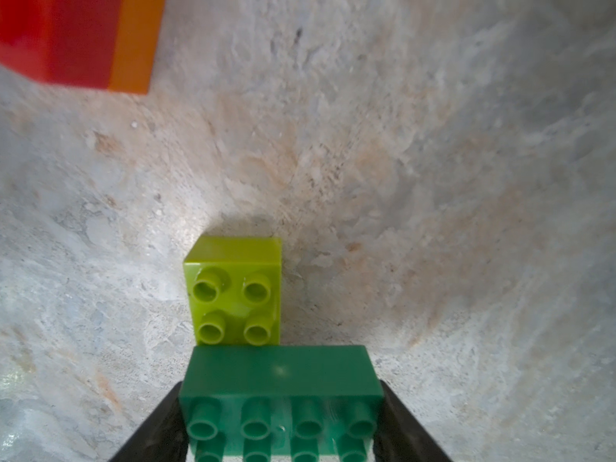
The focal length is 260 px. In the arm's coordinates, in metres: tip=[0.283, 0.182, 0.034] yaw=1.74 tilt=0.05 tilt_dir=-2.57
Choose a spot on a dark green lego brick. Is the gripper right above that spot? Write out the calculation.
Dark green lego brick: pixel (278, 400)
Where the gripper would land: (276, 392)
Gap right in the picture ≈ 0.001 m
Gap up in the picture ≈ 0.015 m, after correcting for the viewing angle (in raw pixels, the point is below the landing spot)
Picture right, in the arm's axes = (cos(yaw), sin(yaw)) = (cos(1.74), sin(1.74)) = (-0.168, 0.986)
Picture up, in the arm's axes = (-sin(yaw), cos(yaw)) = (-0.986, -0.168)
Move = gap right × picture right + gap up × picture up = 0.001 × (-0.168, 0.986) + 0.015 × (-0.986, -0.168) = (-0.015, -0.002) m
Target = tip + move = (0.283, 0.182) + (-0.015, -0.002) = (0.268, 0.180) m
Distance to move = √((-0.015)² + (-0.002)²) = 0.015 m
Lined up (within 0.02 m)? 0.015 < 0.02, so yes
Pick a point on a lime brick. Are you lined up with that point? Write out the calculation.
Lime brick: pixel (237, 292)
Where the gripper would land: (276, 392)
Gap right in the picture ≈ -0.013 m
Gap up in the picture ≈ 0.038 m
Picture right, in the arm's axes = (cos(yaw), sin(yaw)) = (cos(1.74), sin(1.74)) = (-0.168, 0.986)
Picture up, in the arm's axes = (-sin(yaw), cos(yaw)) = (-0.986, -0.168)
Move = gap right × picture right + gap up × picture up = -0.013 × (-0.168, 0.986) + 0.038 × (-0.986, -0.168) = (-0.035, -0.019) m
Target = tip + move = (0.283, 0.182) + (-0.035, -0.019) = (0.248, 0.163) m
Distance to move = √((-0.035)² + (-0.019)²) = 0.040 m
Lined up (within 0.02 m)? 0.040 ≥ 0.02, so no
